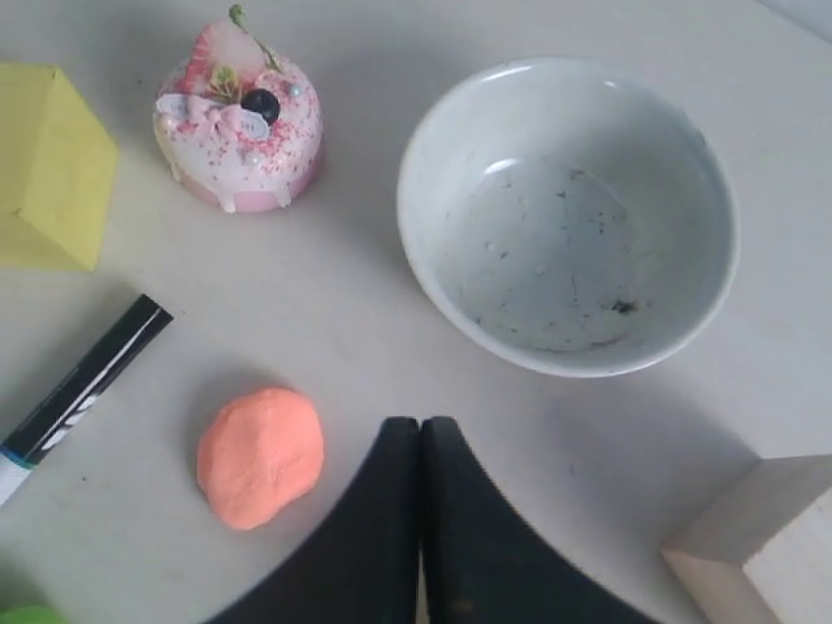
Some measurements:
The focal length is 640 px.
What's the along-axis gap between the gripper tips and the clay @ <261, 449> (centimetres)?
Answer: 10.6cm.
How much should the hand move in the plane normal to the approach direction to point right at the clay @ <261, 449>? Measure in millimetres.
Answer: 58mm to the left, 68mm down.
